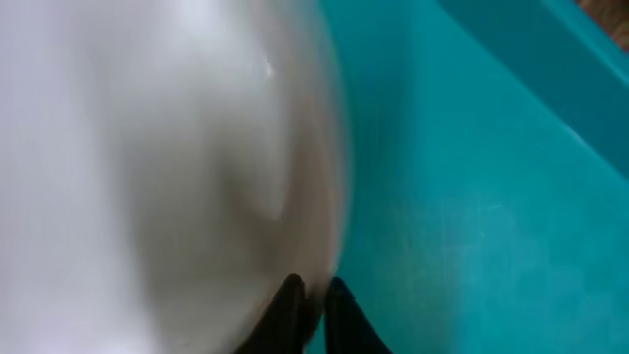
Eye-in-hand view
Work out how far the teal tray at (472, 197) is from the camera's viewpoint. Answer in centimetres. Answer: Approximately 10.7 centimeters
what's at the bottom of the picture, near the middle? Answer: dark gripper tips
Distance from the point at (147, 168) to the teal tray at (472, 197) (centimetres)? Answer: Approximately 10.4 centimeters
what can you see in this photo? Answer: a blurry whitish object, a teal surface with a raised edge, dark gripper tips and a bit of brown in the top right corner.
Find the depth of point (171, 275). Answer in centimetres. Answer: Approximately 10.2 centimeters
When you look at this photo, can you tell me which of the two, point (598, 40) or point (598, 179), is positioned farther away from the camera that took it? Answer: Point (598, 179)
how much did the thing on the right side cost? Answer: i can't tell its price from a photo.
